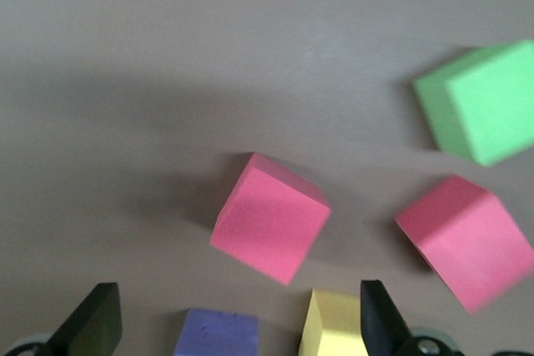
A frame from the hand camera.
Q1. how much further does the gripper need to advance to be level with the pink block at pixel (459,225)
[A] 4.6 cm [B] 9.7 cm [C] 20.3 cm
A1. B

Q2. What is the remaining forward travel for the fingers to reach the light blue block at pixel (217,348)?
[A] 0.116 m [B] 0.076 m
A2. A

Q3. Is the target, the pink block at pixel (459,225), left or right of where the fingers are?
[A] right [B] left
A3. A

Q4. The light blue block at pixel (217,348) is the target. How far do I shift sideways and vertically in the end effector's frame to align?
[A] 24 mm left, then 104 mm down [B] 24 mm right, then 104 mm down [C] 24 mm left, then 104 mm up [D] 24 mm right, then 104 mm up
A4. A

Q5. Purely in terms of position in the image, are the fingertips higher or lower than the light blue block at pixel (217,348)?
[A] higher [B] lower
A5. A

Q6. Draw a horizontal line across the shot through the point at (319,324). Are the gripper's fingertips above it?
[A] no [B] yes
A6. B

